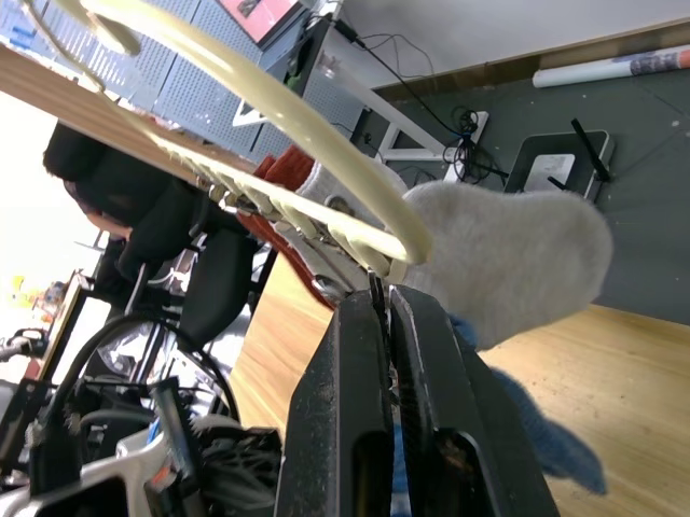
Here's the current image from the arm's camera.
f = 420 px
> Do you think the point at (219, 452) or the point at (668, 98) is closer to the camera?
point at (219, 452)
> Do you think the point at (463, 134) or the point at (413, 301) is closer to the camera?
point at (413, 301)
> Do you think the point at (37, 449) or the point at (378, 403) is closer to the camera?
point at (378, 403)
